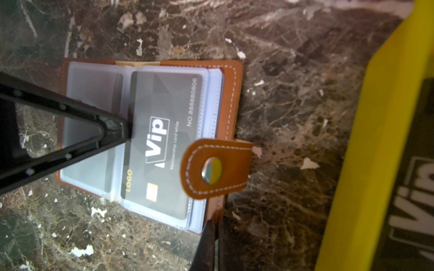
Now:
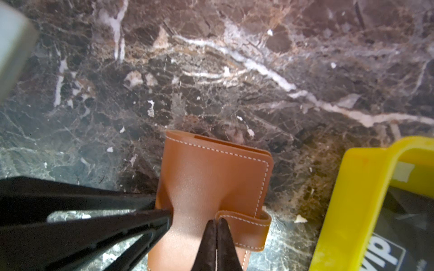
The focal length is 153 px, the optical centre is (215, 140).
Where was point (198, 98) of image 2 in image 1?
[184, 27]
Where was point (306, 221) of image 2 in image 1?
[317, 166]
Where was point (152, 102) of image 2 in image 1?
[140, 40]
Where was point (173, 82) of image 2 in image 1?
[161, 15]
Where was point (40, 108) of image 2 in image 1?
[53, 65]
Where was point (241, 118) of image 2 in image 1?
[229, 40]
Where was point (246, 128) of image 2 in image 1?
[236, 51]
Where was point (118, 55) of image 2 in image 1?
[114, 1]
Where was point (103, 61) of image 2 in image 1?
[102, 10]
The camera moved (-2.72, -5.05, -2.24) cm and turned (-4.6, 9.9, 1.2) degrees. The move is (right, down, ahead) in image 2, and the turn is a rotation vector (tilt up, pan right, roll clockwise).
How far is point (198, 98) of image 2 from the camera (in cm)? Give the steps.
Same point in image 1: (184, 27)
Lens distortion: small, but non-square pixels can throw off triangulation
Depth by eye ≈ 11.6 cm
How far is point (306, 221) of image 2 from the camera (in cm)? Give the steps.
Same point in image 1: (317, 166)
Lens distortion: small, but non-square pixels can throw off triangulation
Depth by eye ≈ 11.2 cm
